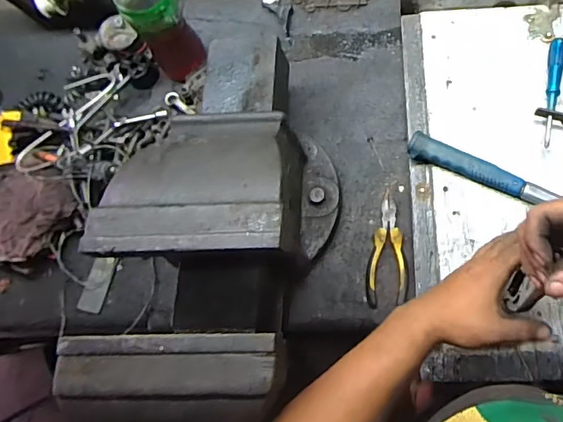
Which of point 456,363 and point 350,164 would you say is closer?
point 456,363

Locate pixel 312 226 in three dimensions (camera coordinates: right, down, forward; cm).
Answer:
(5.1, 2.0, 70.8)

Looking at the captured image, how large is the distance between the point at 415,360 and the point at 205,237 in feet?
0.811

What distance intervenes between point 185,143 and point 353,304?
324 mm

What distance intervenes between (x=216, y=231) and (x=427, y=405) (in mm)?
362

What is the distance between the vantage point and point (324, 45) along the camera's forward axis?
2.722ft

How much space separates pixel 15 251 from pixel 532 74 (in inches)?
32.21

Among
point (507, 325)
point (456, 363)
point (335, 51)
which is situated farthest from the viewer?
point (335, 51)

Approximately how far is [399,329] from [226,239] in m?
0.200

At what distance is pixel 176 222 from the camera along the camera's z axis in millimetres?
498

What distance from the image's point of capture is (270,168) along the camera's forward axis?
0.511 meters

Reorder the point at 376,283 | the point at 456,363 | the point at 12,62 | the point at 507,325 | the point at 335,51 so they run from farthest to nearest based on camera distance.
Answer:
the point at 12,62 > the point at 335,51 > the point at 376,283 > the point at 456,363 > the point at 507,325

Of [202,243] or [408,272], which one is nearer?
[202,243]

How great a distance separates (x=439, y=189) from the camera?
0.685 metres

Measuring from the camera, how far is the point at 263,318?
632 millimetres

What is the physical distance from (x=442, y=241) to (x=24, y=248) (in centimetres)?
59.4

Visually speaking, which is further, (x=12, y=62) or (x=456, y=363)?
(x=12, y=62)

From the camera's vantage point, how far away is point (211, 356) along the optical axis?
1.486 ft

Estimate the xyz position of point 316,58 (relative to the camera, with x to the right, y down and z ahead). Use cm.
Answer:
(6.4, -27.3, 82.5)

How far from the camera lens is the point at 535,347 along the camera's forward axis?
60.7 cm

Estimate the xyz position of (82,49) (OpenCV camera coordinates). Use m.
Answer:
(-0.336, -0.285, 0.869)

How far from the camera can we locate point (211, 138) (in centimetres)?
58.7

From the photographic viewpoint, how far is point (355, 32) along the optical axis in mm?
827
